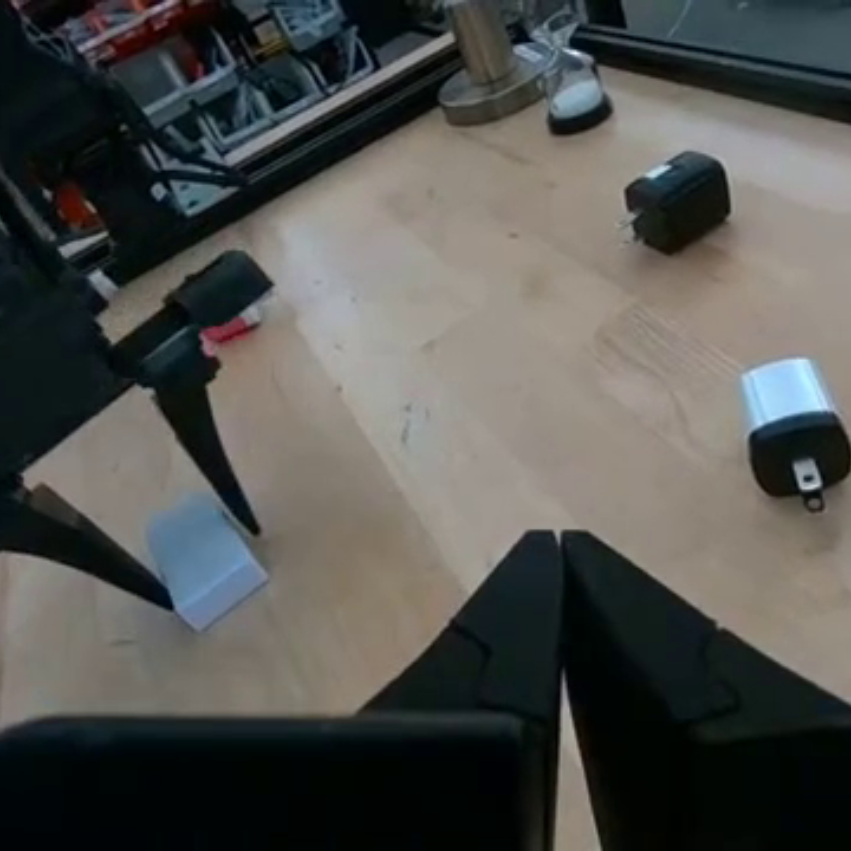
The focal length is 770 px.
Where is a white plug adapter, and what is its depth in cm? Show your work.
Pixel: (797, 426)
Endpoints: (748, 437), (844, 426)
Span in the image = √((844 − 748)² + (437 − 426)²) = 97 px
True span ≈ 2.8 cm
Distance = focal length × true span / span in the image = 770 × 2.8 / 97 = 22.2 cm
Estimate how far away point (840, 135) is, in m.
0.393
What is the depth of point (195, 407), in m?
0.294
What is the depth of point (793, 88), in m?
0.426
